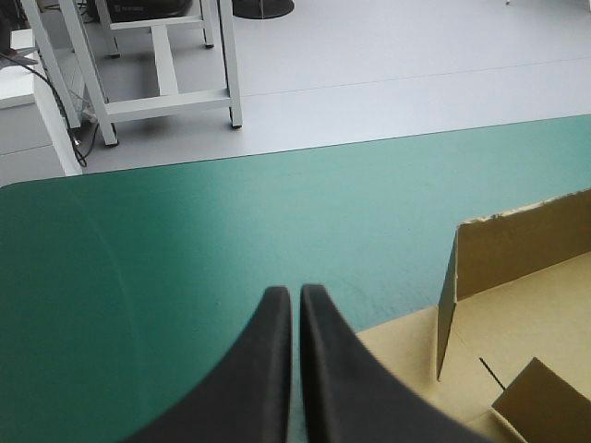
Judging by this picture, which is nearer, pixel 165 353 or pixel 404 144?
pixel 165 353

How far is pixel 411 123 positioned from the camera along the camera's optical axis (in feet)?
7.02

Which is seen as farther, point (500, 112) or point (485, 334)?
point (500, 112)

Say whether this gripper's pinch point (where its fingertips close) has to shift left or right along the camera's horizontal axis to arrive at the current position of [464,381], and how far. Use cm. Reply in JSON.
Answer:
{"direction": "right", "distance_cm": 14.5}

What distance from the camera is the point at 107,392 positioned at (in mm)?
392

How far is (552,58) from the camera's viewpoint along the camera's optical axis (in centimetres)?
264.3

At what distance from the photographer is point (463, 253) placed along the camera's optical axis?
399mm

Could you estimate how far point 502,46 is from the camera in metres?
2.78

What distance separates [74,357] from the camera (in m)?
0.42

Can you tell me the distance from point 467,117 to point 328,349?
7.474 feet

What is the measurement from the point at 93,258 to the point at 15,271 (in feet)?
0.26

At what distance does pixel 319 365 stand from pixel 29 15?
1.91 meters

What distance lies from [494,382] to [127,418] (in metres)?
0.31

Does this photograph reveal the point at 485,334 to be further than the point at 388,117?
No

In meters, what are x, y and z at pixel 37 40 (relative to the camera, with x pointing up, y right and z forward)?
(0.575, -0.923, 1.672)

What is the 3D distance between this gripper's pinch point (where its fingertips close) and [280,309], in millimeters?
21

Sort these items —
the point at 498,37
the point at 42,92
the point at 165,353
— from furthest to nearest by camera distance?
the point at 498,37 → the point at 42,92 → the point at 165,353

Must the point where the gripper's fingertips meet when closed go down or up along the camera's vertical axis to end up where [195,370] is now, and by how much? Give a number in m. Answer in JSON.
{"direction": "down", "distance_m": 0.121}

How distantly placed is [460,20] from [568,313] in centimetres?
312.2

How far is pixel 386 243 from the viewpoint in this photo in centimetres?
51.9

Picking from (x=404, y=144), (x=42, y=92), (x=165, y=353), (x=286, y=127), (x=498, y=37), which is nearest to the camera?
(x=165, y=353)

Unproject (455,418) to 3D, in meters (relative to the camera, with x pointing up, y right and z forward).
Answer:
(-0.177, 0.131, 0.370)

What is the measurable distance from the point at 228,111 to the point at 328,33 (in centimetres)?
112.6

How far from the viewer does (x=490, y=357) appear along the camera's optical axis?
41.0cm

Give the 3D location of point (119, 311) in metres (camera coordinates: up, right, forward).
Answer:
(-0.112, -0.171, 0.455)

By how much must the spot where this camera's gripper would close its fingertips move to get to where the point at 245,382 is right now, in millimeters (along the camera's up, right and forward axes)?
(2, -9, -46)

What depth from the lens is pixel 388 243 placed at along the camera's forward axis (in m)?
0.52
